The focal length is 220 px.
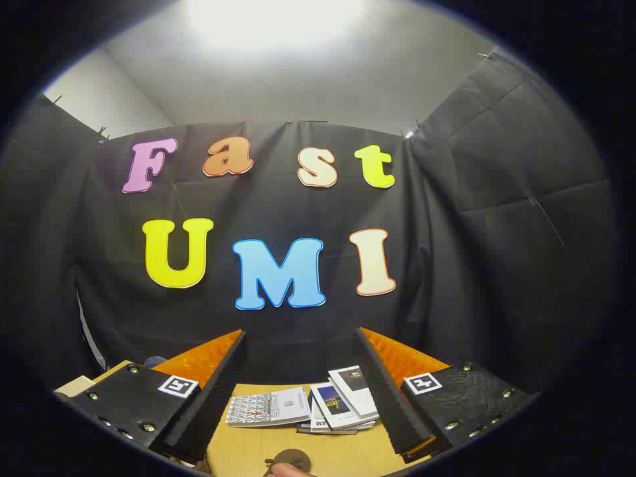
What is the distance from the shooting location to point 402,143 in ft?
3.403

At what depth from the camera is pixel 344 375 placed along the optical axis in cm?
49.7

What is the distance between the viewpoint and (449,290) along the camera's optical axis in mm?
687

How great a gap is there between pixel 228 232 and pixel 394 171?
82.5cm

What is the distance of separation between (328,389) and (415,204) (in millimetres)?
900

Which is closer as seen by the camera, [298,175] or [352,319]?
[352,319]

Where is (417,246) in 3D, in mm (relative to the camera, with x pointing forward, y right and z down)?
(868, 430, 33)

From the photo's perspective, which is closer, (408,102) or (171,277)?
(171,277)

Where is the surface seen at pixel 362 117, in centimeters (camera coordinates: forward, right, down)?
(179.1, 46.1, -135.4)

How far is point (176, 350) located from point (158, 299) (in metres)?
0.260

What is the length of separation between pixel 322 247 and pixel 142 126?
266.0 centimetres

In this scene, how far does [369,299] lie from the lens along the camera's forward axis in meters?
0.832

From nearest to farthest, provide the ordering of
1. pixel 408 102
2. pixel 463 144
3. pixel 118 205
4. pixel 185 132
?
1. pixel 463 144
2. pixel 118 205
3. pixel 185 132
4. pixel 408 102

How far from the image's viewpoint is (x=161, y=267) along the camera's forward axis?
0.705 meters

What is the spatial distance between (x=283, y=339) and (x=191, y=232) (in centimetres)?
60.8

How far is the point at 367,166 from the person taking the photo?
96.5 centimetres

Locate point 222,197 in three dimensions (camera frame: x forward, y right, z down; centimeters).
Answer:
(82.7, -39.3, -19.8)

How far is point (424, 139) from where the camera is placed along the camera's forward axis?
0.870 meters

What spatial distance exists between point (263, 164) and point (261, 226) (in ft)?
1.106

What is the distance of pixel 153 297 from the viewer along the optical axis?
2.192 feet

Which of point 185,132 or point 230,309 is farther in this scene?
point 185,132

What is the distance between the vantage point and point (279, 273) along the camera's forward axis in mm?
788

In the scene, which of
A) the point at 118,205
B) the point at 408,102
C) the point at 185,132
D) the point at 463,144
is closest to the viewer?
the point at 463,144
